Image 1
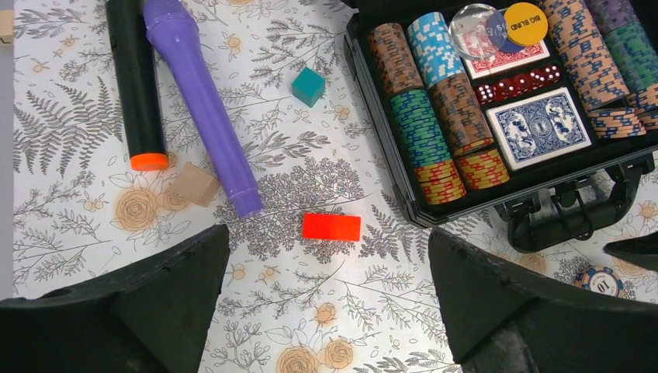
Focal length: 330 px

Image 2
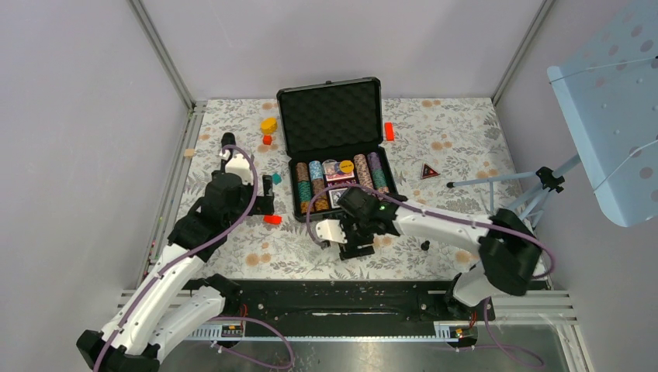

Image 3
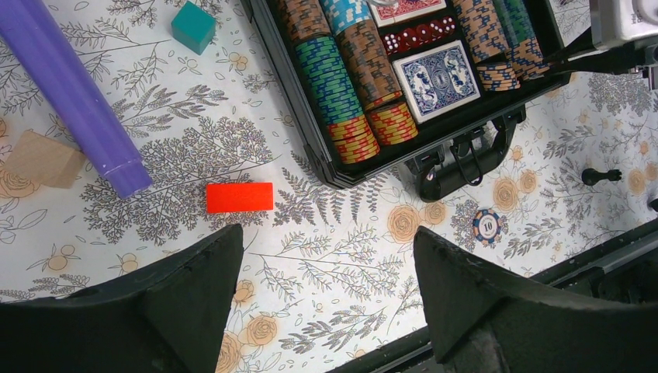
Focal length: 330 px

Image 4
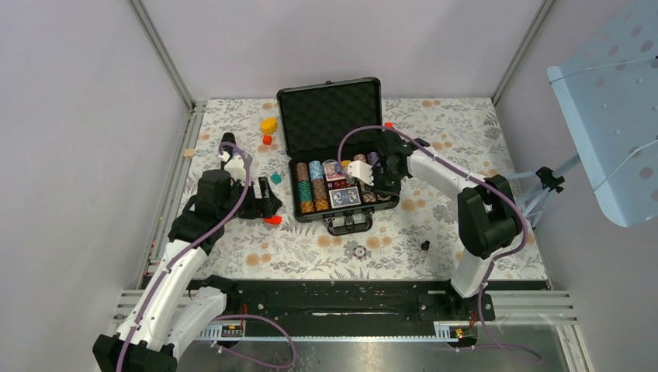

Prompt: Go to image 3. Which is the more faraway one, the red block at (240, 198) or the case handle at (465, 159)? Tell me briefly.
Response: Probably the case handle.

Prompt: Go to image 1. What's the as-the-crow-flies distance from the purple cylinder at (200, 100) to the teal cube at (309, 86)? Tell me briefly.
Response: About 105 mm, straight-line.

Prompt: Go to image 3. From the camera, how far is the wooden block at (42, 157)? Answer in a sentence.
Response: It's 222 mm away.

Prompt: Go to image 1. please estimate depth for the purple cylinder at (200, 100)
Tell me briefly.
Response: Looks like 316 mm.

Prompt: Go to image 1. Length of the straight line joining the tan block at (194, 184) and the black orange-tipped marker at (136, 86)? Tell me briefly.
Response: Roughly 114 mm in a straight line.

